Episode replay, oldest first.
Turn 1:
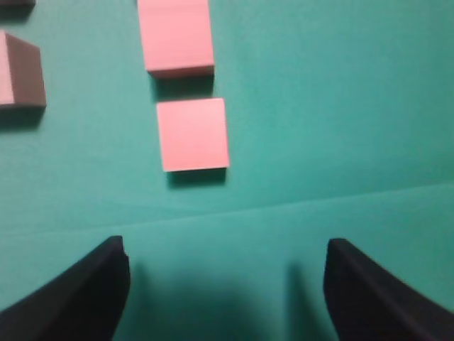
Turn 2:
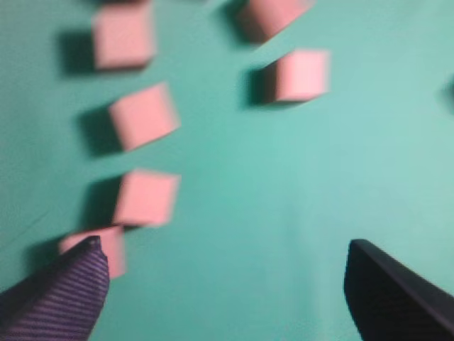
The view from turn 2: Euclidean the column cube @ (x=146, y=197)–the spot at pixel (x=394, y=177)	26.5 centimetres
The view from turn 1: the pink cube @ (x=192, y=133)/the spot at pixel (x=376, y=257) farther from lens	the spot at pixel (x=376, y=257)
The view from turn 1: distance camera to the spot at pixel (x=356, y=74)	18.3 centimetres
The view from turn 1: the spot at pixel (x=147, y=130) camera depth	18.0 centimetres
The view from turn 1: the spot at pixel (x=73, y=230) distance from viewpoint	18.3 centimetres
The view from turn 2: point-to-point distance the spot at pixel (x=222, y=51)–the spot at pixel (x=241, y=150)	8.8 centimetres
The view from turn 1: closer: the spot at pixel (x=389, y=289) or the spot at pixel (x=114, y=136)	the spot at pixel (x=389, y=289)
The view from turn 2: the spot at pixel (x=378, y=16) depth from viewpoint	38.0 centimetres
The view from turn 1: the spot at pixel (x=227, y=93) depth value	18.0 centimetres
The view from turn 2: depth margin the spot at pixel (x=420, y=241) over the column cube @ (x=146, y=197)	12.9 centimetres
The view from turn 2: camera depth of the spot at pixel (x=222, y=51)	30.6 centimetres
